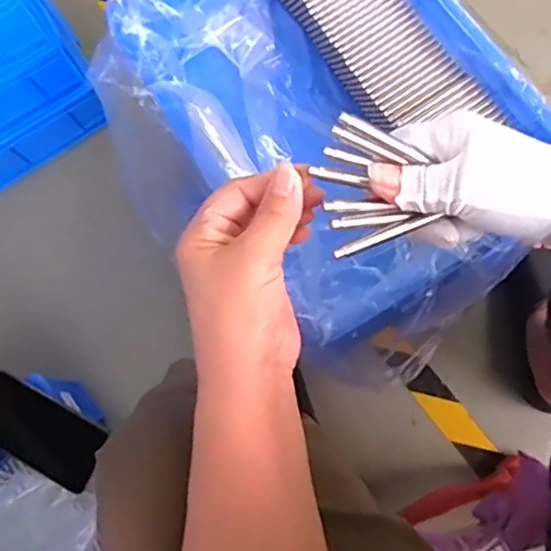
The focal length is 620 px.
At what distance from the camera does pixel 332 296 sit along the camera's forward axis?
62.5 cm

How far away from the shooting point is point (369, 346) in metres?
0.830

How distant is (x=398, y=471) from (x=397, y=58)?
1.666ft

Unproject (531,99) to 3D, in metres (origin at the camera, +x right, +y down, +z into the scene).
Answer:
(0.242, -0.166, 0.561)

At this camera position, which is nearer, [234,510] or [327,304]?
[234,510]

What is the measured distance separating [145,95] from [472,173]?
1.235 ft

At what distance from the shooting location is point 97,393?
984 millimetres

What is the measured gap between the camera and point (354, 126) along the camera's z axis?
1.058 feet

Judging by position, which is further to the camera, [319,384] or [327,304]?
[319,384]

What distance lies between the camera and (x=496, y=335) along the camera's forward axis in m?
0.831

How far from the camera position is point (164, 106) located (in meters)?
0.586

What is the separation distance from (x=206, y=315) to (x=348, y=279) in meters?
0.326

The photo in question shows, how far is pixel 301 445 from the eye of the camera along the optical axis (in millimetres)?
353

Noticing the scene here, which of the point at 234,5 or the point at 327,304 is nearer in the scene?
the point at 327,304

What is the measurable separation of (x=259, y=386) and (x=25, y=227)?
75.8 centimetres

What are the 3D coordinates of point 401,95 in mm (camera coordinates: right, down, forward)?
(130, -186, 620)

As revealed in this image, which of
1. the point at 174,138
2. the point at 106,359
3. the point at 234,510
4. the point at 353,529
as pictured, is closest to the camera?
the point at 234,510

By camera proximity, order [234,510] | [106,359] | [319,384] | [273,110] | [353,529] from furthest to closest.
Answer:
1. [106,359]
2. [319,384]
3. [273,110]
4. [353,529]
5. [234,510]

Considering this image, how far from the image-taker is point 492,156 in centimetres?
31.8

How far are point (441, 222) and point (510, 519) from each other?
1.185 ft

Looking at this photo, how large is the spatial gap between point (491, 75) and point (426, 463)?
48.7 centimetres

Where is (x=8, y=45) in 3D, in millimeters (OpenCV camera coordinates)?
(-306, -265, 716)

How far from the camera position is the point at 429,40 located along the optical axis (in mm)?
613
